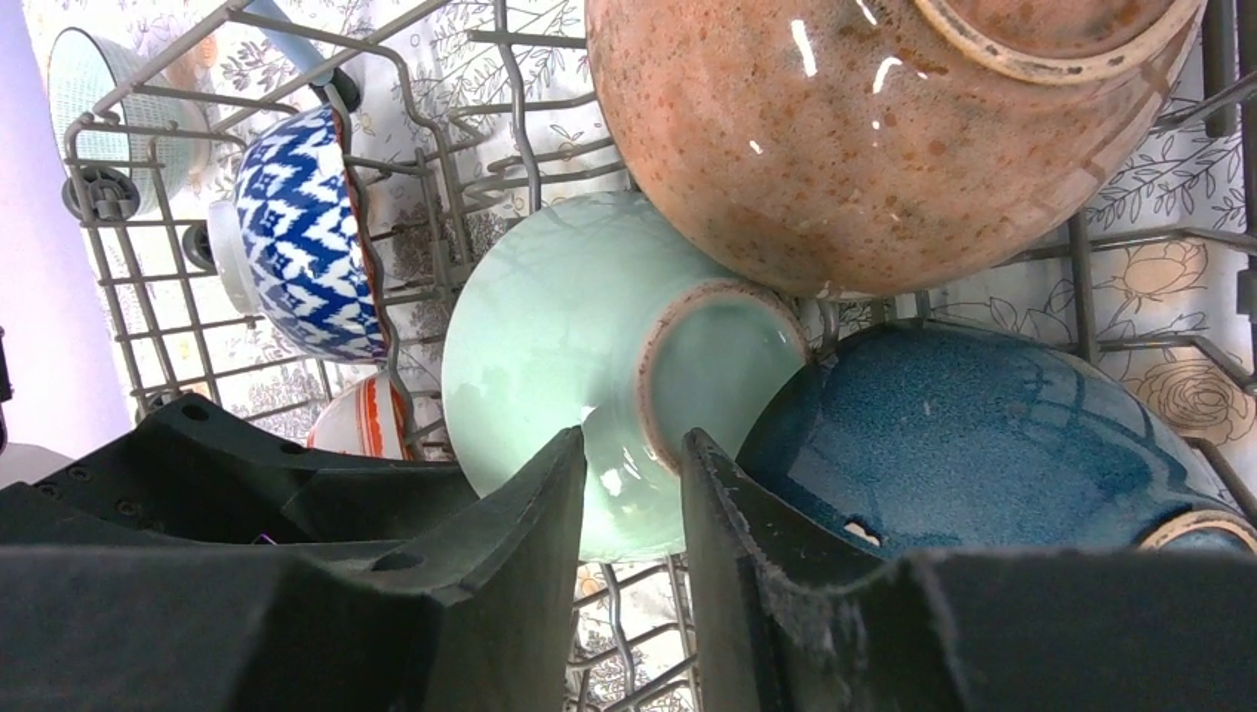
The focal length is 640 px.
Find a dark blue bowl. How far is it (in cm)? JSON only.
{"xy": [964, 445], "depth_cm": 11.5}
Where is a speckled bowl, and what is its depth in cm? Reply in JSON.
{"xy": [860, 135], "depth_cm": 10.9}
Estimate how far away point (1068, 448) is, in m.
0.11
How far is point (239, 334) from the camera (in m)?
0.45
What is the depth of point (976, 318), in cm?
20.1
